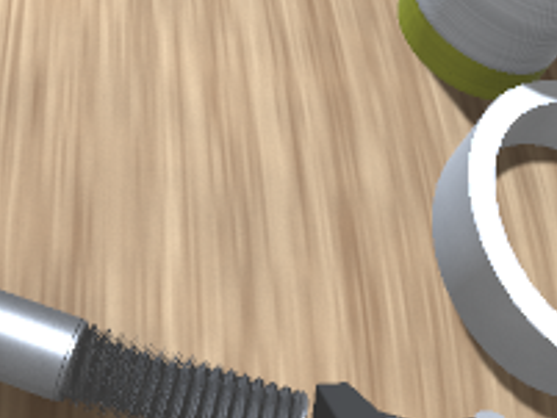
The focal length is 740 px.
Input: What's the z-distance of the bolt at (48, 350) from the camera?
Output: Along the camera's viewing axis, the bolt at (48, 350) is 14.5 cm out.
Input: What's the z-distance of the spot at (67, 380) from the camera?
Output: Along the camera's viewing axis, the spot at (67, 380) is 14.9 cm out.
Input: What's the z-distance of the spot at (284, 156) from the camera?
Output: Along the camera's viewing axis, the spot at (284, 156) is 21.2 cm out.
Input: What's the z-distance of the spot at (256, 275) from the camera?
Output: Along the camera's viewing axis, the spot at (256, 275) is 19.3 cm out.
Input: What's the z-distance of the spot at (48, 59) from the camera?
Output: Along the camera's viewing axis, the spot at (48, 59) is 20.8 cm out.
